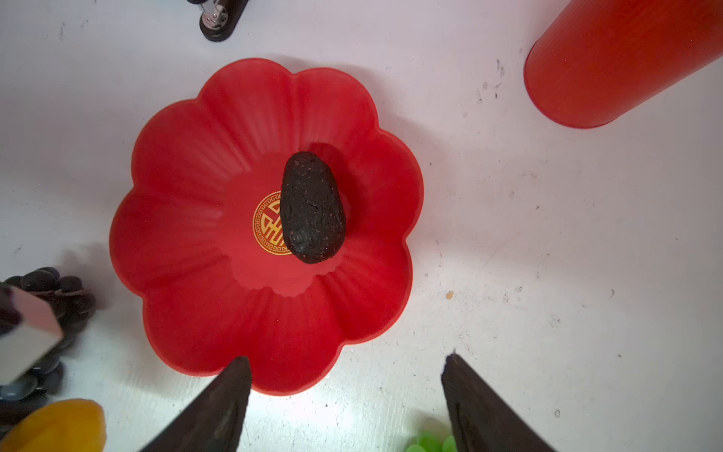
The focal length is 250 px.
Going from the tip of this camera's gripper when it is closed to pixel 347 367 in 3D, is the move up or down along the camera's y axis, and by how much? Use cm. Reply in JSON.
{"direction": "down", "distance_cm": 7.2}

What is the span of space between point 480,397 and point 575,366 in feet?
0.77

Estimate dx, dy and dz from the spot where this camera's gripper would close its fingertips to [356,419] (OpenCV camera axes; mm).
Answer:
(9, 112, 132)

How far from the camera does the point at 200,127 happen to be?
0.759 feet

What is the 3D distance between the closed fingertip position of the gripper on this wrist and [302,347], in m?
0.13

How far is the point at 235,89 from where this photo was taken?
0.23 meters

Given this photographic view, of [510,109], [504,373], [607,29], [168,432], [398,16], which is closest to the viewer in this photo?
[168,432]

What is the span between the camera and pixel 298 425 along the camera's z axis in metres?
0.23

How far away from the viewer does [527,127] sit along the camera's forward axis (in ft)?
0.83

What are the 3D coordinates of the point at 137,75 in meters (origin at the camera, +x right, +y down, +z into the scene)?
(-0.236, -0.159, 0.284)

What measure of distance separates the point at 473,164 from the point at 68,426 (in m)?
0.37

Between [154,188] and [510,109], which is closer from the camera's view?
[154,188]

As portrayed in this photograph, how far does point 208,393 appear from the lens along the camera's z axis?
0.242 ft

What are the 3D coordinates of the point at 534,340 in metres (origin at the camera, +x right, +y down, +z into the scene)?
(0.168, 0.097, 0.227)

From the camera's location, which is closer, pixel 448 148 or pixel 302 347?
pixel 302 347

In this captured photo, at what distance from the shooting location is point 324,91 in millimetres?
224

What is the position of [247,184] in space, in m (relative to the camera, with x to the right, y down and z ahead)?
(-0.102, -0.039, 0.258)

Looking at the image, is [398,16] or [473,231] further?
[398,16]

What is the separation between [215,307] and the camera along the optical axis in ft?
0.73

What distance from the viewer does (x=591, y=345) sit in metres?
0.22

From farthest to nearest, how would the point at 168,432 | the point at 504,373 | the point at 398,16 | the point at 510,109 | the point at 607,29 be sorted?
the point at 398,16 > the point at 510,109 > the point at 504,373 > the point at 607,29 > the point at 168,432

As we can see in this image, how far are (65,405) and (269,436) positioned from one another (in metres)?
0.15

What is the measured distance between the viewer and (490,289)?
9.24 inches

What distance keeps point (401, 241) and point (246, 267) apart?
151 millimetres

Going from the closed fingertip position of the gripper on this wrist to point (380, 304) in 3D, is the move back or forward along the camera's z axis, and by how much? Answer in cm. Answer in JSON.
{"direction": "forward", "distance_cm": 10.8}

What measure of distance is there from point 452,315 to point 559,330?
0.09 meters

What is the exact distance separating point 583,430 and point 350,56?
0.39 metres
